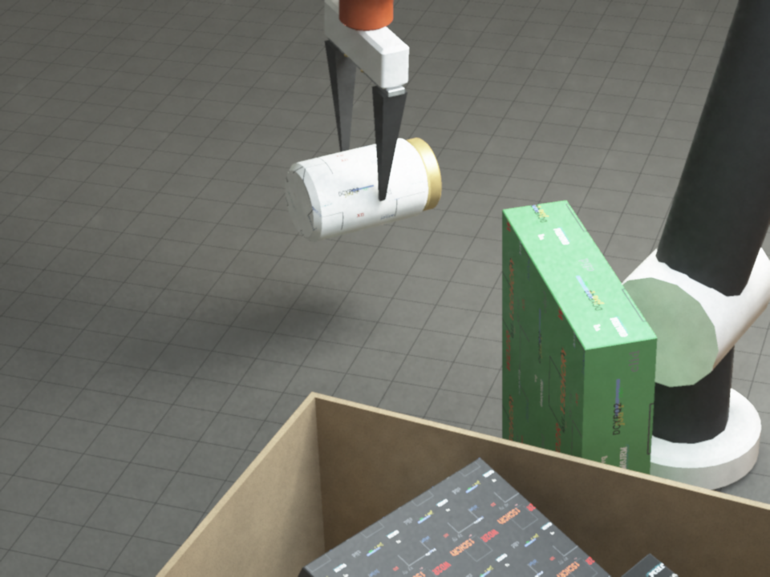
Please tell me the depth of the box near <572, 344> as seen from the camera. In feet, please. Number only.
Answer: 4
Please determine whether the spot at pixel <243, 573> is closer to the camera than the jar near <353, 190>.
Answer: yes
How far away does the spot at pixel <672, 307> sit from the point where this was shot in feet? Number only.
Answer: 5
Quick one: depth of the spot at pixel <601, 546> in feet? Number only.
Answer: 4
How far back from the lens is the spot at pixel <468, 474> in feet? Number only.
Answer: 4
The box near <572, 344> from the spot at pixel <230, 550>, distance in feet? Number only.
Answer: 1
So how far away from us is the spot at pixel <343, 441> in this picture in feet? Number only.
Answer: 5
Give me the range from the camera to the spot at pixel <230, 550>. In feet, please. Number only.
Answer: 4
